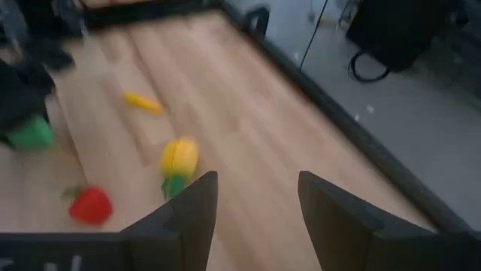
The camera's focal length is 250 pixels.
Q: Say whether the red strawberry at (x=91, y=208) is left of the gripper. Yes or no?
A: yes
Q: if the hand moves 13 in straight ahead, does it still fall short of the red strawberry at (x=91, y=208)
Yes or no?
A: no
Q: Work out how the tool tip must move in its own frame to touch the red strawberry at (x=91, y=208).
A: left: 7.0 in, down: 4.6 in, forward: 5.2 in
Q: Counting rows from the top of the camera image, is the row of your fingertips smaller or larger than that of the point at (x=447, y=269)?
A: smaller
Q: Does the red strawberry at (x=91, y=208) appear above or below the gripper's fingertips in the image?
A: below
